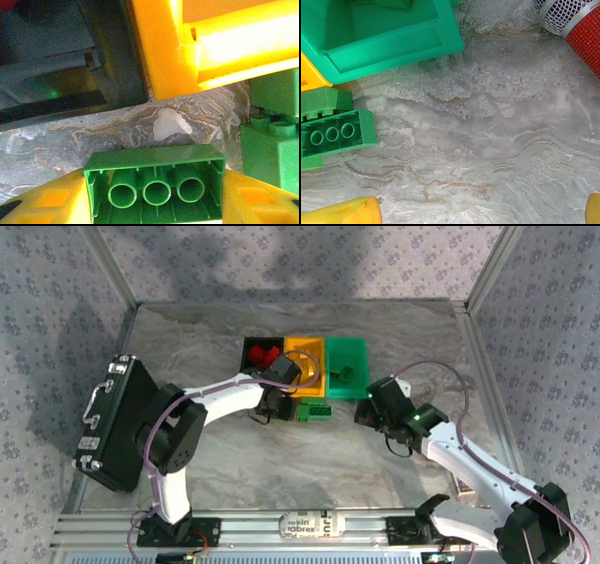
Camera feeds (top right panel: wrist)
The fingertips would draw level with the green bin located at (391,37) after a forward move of 4.9 in.
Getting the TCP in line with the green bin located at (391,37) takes 2.7 in left and 1.7 in up.
